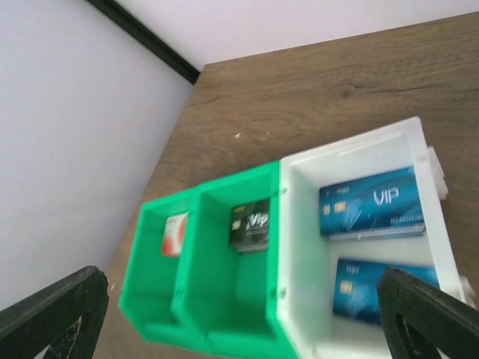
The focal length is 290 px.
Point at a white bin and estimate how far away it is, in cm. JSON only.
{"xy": [319, 336], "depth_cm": 24.4}
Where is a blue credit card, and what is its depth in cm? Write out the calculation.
Location: (378, 205)
Endpoints: (362, 178), (374, 236)
Size in pixels = sqrt((374 - 362)^2 + (236 - 178)^2) = 59 px
True size ≈ 5.6 cm
Distance = focal length * true size / size in pixels = 290 * 5.6 / 59 = 27.5 cm
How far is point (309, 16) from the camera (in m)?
0.398
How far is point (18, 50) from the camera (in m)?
0.492
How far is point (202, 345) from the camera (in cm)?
30.9
